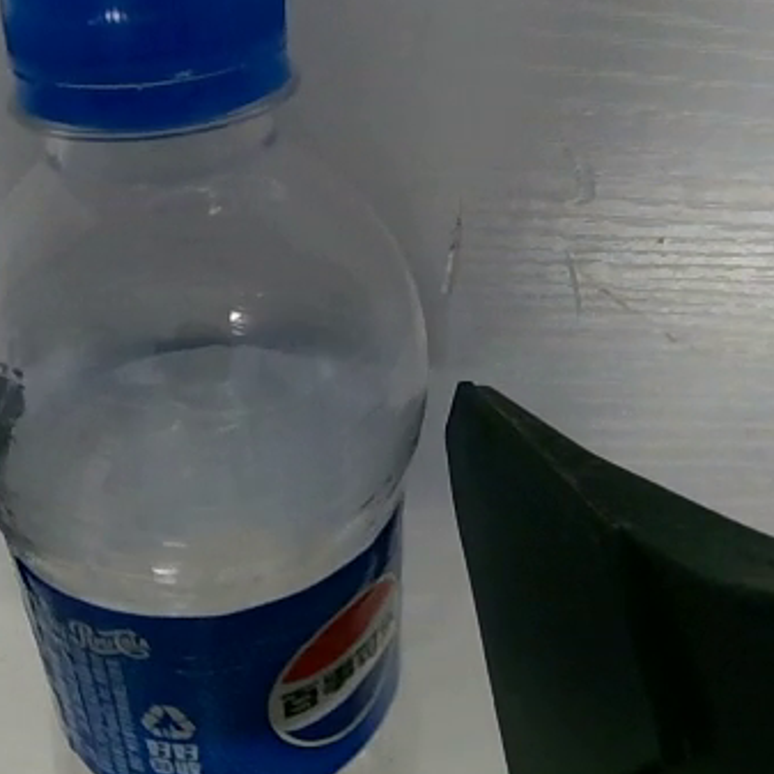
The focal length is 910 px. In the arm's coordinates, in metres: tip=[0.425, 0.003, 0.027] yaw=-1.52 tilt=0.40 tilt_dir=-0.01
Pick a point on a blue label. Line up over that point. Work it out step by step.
Blue label: pixel (226, 713)
Spot straight below the gripper: (227, 398)
Error right in the image ≈ 0.000 m
Error up in the image ≈ -0.019 m
Image right, in the arm's axes = (cos(yaw), sin(yaw)) = (cos(-1.52), sin(-1.52)) = (0.051, -0.999)
Image up, in the arm's axes = (-sin(yaw), cos(yaw)) = (0.999, 0.051)
Move = error right × image right + error up × image up = 0.000 × (0.051, -0.999) + (-0.019) × (0.999, 0.051) = (-0.019, -0.001) m
New position = tip + move = (0.425, 0.003) + (-0.019, -0.001) = (0.406, 0.002) m
Length of the move = √((-0.019)² + (-0.001)²) = 0.019 m
Lined up before the move (within 0.02 m)? 0.019 < 0.02, so yes
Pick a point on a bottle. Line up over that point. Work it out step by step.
Bottle: pixel (189, 370)
Spot straight below the gripper: (227, 398)
Error right in the image ≈ -0.004 m
Error up in the image ≈ 0.022 m
Image right, in the arm's axes = (cos(yaw), sin(yaw)) = (cos(-1.52), sin(-1.52)) = (0.051, -0.999)
Image up, in the arm's axes = (-sin(yaw), cos(yaw)) = (0.999, 0.051)
Move = error right × image right + error up × image up = -0.004 × (0.051, -0.999) + 0.022 × (0.999, 0.051) = (0.022, 0.005) m
New position = tip + move = (0.425, 0.003) + (0.022, 0.005) = (0.447, 0.008) m
Length of the move = √(0.022² + 0.005²) = 0.023 m
Lined up before the move (within 0.02 m)? 0.023 ≥ 0.02, so no
